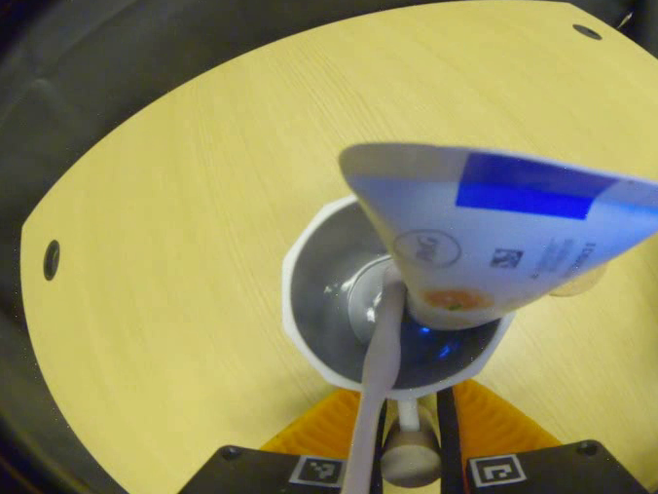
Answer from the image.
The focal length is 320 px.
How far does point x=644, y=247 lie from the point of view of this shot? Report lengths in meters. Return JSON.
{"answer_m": 0.172}

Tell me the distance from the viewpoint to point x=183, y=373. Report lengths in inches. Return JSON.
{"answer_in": 9.2}

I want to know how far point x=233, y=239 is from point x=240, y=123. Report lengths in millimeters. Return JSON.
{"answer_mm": 139}

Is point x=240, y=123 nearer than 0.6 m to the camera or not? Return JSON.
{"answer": true}

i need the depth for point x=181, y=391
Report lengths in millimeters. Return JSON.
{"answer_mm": 230}

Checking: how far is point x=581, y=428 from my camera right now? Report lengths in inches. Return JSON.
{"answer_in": 5.7}

